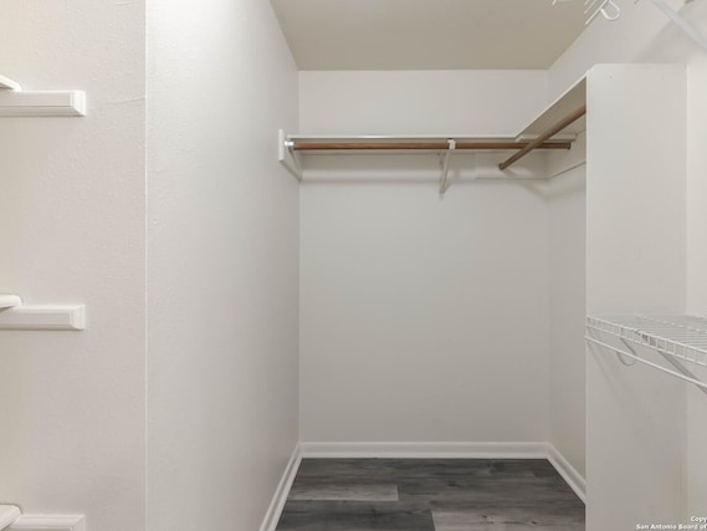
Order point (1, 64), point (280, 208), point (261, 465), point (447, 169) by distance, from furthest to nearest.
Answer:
1. point (447, 169)
2. point (280, 208)
3. point (261, 465)
4. point (1, 64)

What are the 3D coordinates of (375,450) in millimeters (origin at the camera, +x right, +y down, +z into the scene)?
(135, 1124, 2618)

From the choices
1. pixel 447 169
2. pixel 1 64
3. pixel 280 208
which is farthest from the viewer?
pixel 447 169

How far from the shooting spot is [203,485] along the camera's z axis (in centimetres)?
111

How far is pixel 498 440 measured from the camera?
2.62 m

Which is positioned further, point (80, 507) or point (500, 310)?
point (500, 310)

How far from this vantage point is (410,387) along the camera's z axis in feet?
8.65

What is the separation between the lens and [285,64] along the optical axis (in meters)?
2.21

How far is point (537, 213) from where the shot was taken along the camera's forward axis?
103 inches

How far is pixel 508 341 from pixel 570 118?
1364 mm

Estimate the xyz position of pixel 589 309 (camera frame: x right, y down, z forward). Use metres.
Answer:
(0.80, 0.15, 1.48)

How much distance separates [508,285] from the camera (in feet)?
8.61

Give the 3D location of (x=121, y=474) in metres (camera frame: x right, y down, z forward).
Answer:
(-0.45, 0.41, 0.83)

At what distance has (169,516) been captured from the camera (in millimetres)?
923

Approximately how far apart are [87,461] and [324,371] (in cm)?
186

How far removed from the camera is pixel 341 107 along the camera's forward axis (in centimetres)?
263

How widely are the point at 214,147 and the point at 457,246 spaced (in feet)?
5.81

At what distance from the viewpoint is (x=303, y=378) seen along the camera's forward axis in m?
2.64

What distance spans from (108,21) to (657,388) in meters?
1.81

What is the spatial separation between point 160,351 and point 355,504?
1.62 m

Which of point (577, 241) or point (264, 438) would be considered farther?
point (577, 241)

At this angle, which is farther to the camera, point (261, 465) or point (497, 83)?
point (497, 83)

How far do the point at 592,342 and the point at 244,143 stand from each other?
1382 millimetres
